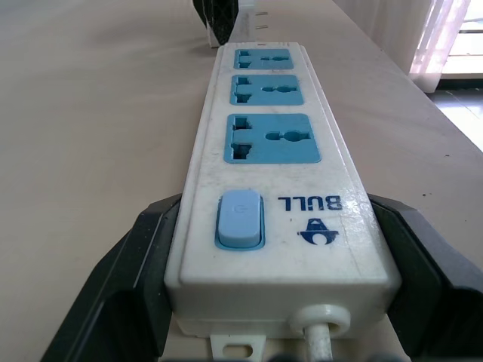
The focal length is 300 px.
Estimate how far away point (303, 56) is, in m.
0.18
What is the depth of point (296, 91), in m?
0.14
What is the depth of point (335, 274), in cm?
6.9
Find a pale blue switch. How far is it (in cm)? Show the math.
Location: (240, 218)
Edge pixels: (218, 219), (262, 219)
Span in the image = 262 - 218 = 44 px
Real span ≈ 1.1 cm
Distance = focal length · real span / span in the image = 300 · 1.1 / 44 = 7.5 cm
